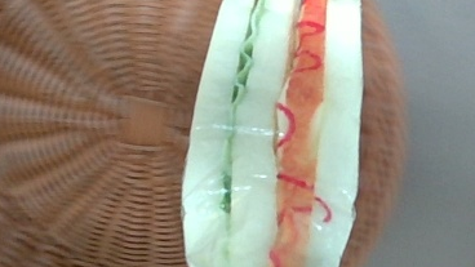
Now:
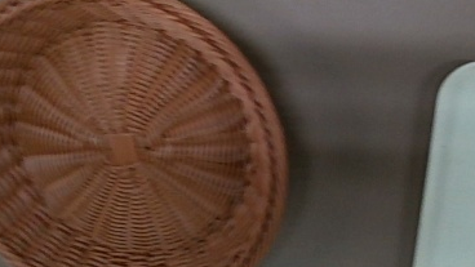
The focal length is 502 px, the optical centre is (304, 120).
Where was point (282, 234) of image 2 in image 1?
out of view
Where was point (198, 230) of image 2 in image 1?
hidden
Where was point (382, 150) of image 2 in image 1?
out of view
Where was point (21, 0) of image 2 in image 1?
out of view
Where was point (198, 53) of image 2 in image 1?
hidden
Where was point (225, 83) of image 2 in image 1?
hidden
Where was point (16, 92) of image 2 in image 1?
out of view
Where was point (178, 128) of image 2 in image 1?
hidden
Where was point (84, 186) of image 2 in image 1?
[67, 159]
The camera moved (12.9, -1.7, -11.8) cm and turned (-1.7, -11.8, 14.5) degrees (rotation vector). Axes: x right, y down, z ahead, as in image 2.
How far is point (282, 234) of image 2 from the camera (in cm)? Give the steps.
Same point in image 1: out of view, so can't triangulate
Depth by eye ~ 46.3 cm
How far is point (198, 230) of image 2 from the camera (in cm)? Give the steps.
Same point in image 1: hidden, so can't triangulate
Depth by eye ~ 45.7 cm
